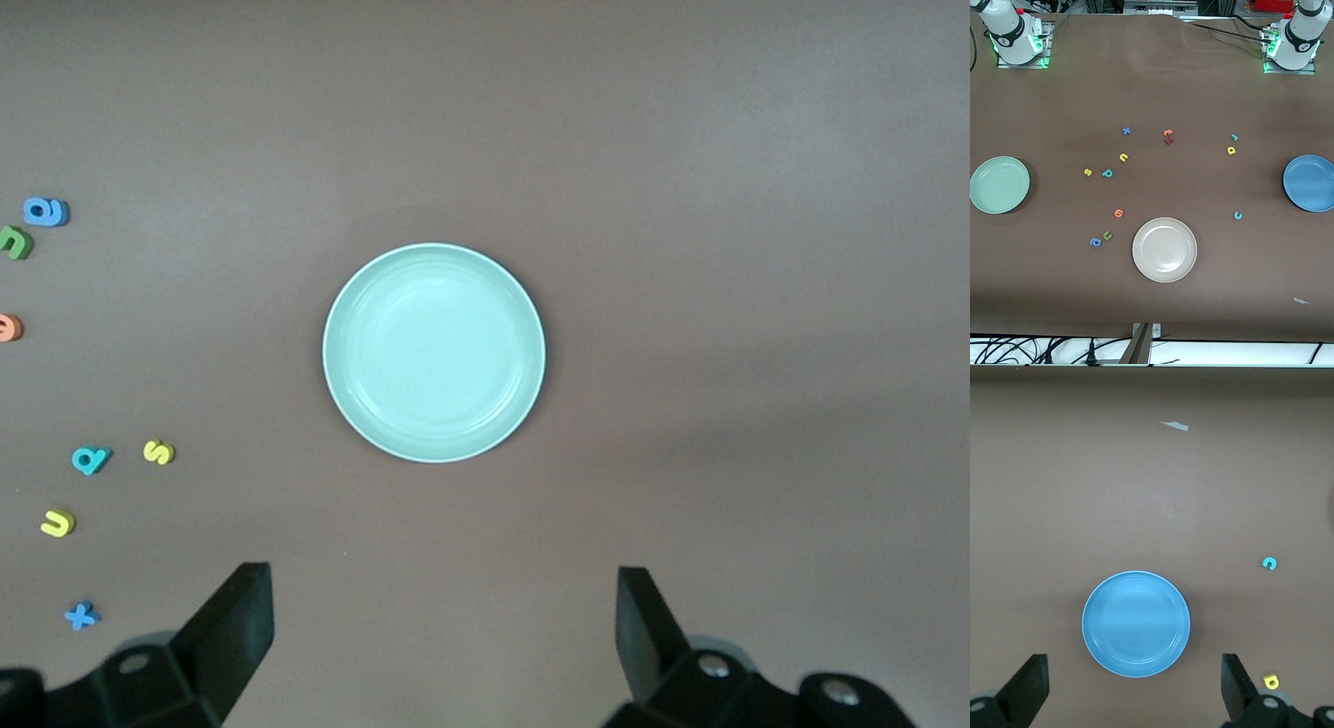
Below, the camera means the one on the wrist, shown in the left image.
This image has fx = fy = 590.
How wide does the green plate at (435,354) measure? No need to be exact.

20 centimeters

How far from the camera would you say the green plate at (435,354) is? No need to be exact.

55 centimeters

